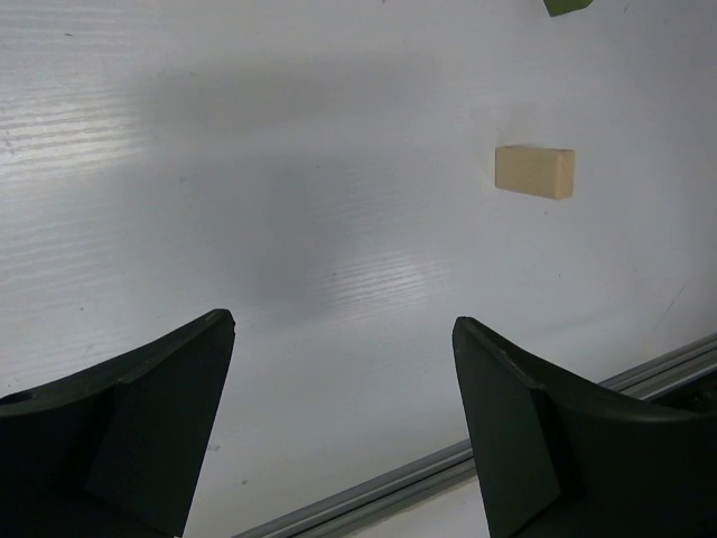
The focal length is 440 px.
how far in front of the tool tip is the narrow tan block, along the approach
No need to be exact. About 16 centimeters.
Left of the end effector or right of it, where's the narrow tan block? Right.
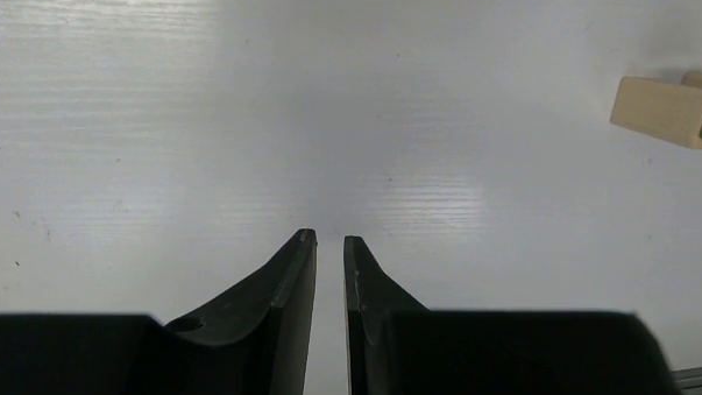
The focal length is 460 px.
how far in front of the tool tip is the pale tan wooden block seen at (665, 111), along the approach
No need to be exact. About 11 centimeters.
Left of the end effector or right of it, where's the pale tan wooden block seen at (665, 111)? Right.
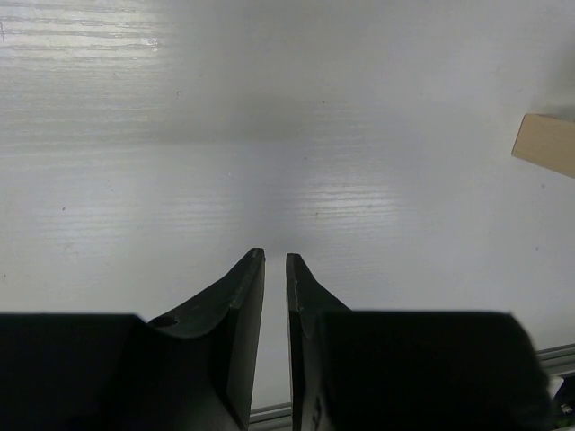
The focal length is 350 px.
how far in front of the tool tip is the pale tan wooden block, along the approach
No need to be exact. About 10 centimeters.
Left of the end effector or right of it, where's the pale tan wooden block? Right.
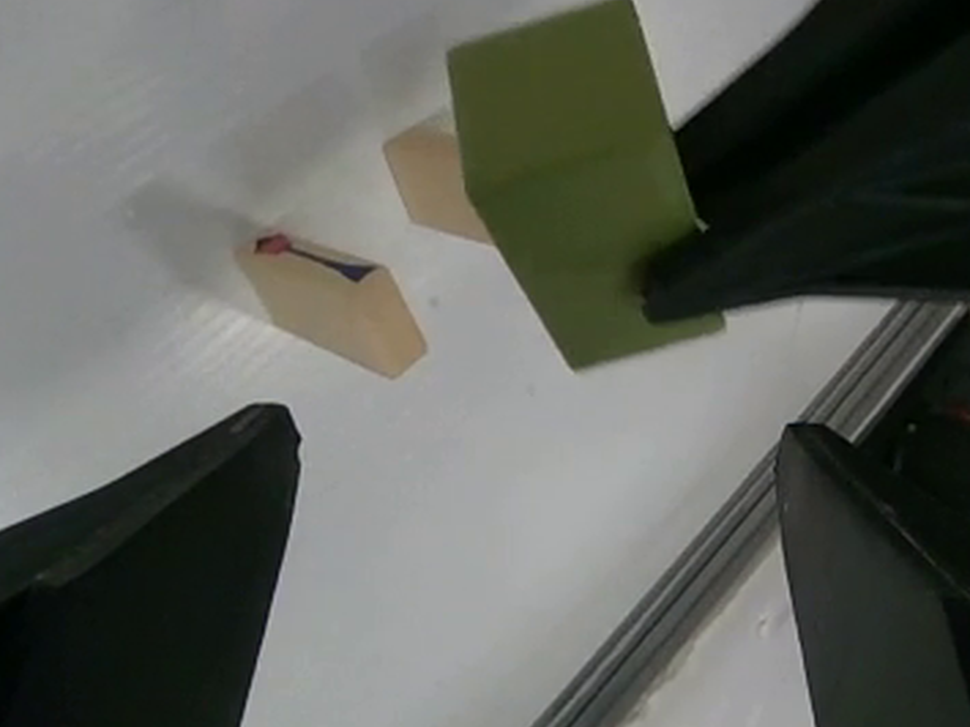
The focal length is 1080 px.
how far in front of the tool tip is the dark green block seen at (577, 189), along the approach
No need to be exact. About 3 centimeters.
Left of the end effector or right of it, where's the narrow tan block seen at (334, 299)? Left.
